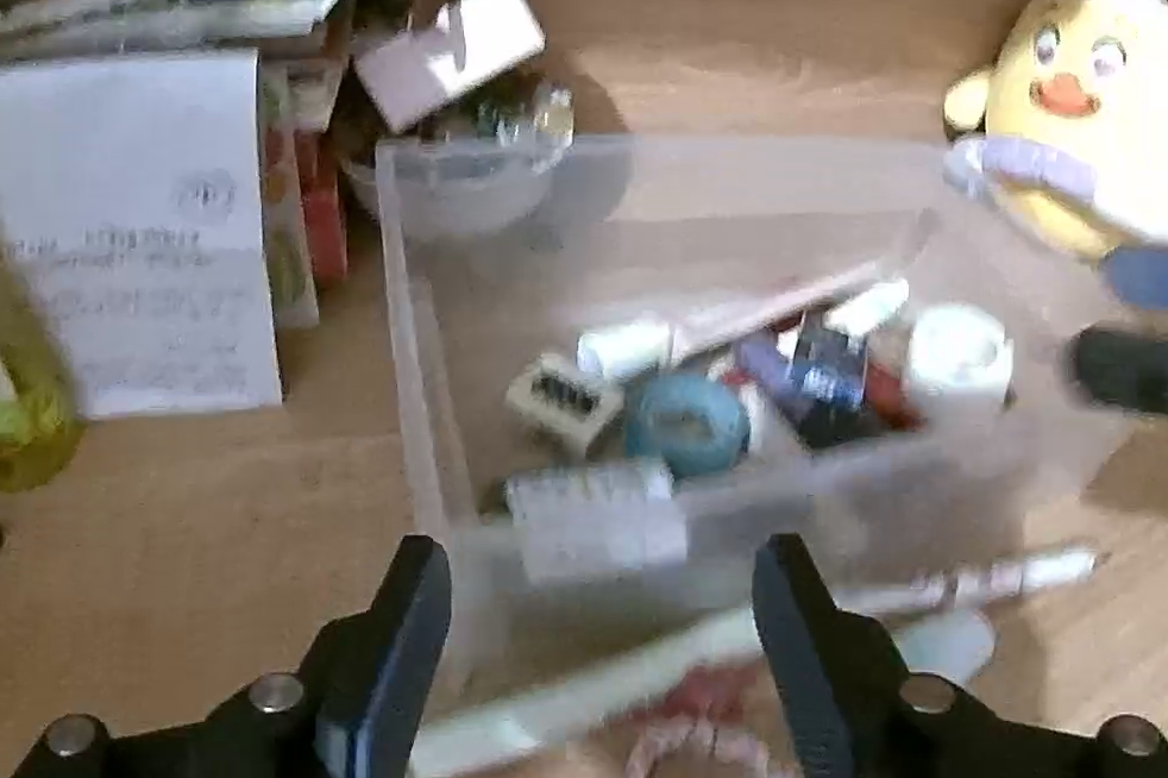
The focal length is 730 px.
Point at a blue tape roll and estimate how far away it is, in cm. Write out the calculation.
Pixel: (686, 422)
Edges: (629, 404), (746, 448)
Size in the image = √((746 - 629)² + (448 - 404)²) = 125 px
Physical size ≈ 4.2 cm
Depth = focal length · physical size / size in the image = 730 · 4.2 / 125 = 24.5 cm
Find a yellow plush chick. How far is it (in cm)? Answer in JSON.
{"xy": [1096, 95], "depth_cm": 32.6}
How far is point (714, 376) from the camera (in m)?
0.261
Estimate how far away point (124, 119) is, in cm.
16.9
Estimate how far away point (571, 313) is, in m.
0.304
